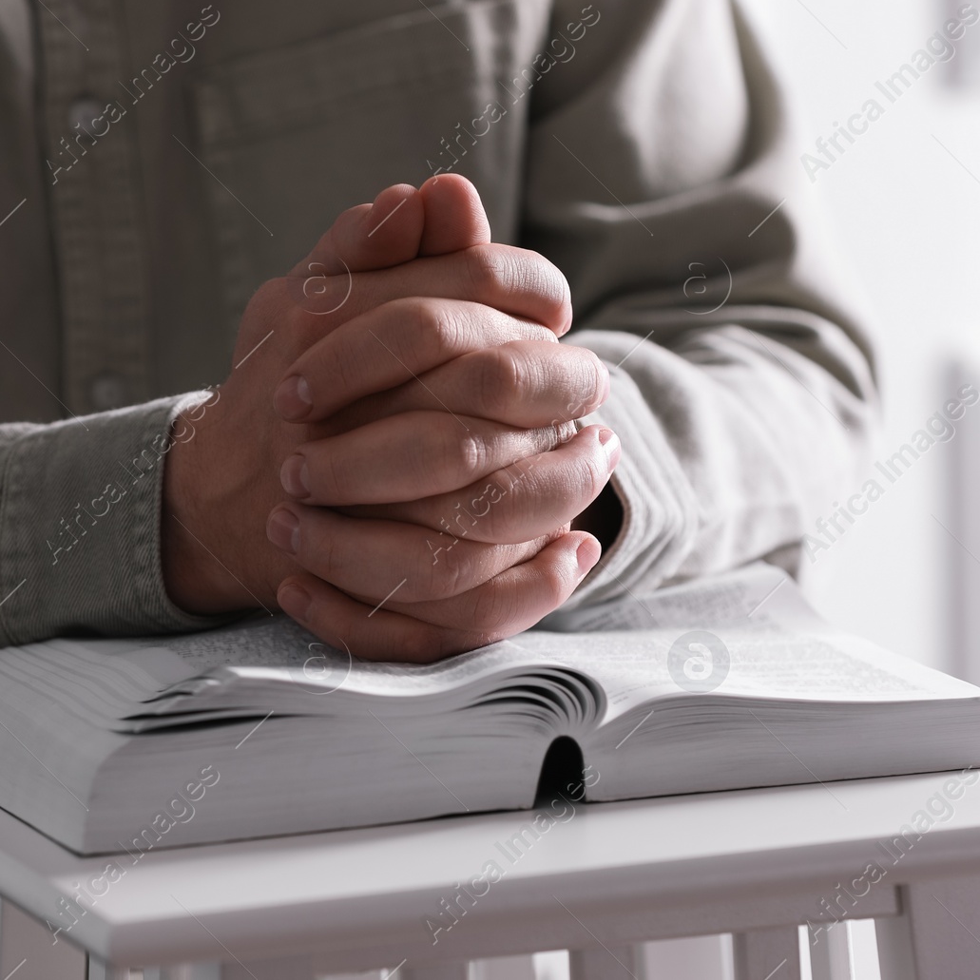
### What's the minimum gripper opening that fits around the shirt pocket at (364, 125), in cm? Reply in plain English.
The true width of the shirt pocket at (364, 125) is 12.9 cm.

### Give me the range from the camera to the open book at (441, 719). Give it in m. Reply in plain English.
The distance from the camera to the open book at (441, 719) is 0.355 m.

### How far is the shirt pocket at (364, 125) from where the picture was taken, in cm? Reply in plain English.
The camera is separated from the shirt pocket at (364, 125) by 61.7 cm.

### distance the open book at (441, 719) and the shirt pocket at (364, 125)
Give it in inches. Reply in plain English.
The actual distance between the open book at (441, 719) and the shirt pocket at (364, 125) is close to 12.4 in.

